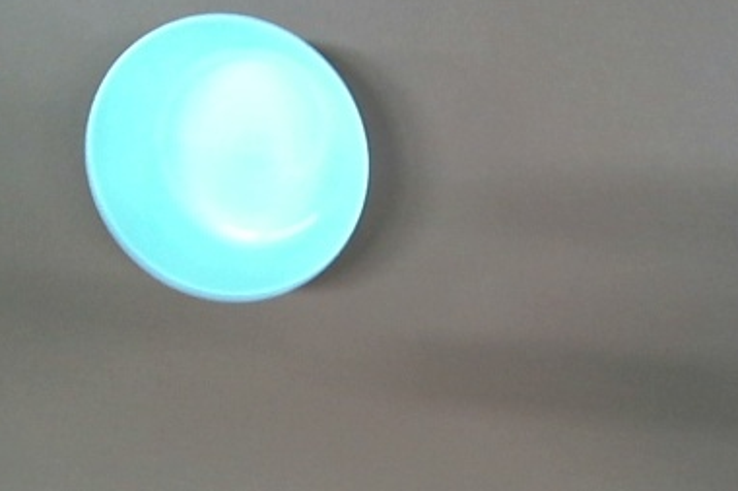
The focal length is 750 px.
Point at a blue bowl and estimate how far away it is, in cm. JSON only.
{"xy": [230, 156], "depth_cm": 35.1}
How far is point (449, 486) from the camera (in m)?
0.391
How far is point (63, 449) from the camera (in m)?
0.395
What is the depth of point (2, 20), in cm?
34.2
